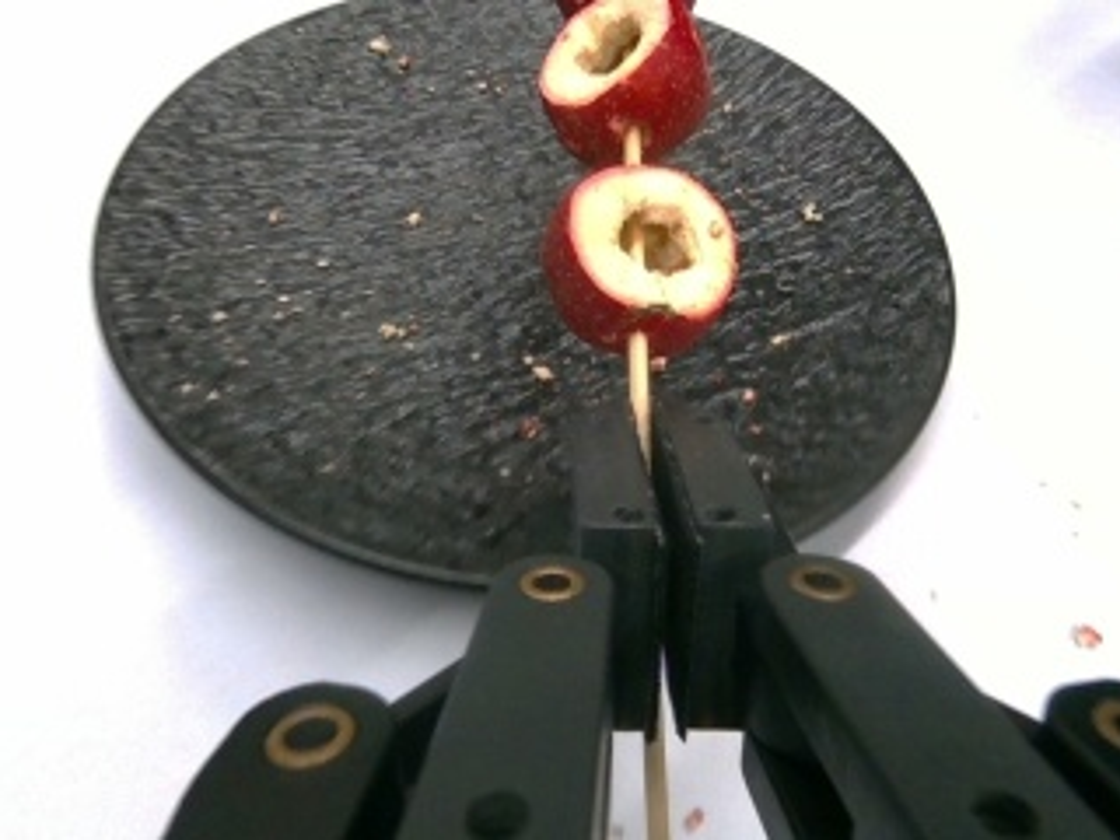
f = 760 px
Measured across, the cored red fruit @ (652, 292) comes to 25mm.
